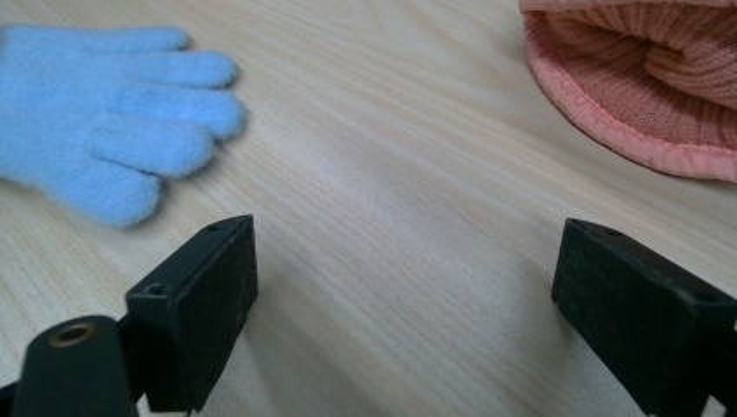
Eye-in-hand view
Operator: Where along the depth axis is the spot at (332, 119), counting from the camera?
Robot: 5.3 inches
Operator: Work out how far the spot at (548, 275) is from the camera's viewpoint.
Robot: 4.2 inches
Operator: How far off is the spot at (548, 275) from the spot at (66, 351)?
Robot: 4.2 inches
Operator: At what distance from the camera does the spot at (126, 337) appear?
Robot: 2.3 inches
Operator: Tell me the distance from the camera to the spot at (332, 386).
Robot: 3.6 inches
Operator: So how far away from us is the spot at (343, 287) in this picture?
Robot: 4.1 inches
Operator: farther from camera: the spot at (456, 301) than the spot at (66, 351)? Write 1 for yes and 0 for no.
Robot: 1
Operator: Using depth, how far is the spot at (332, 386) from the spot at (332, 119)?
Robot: 3.4 inches
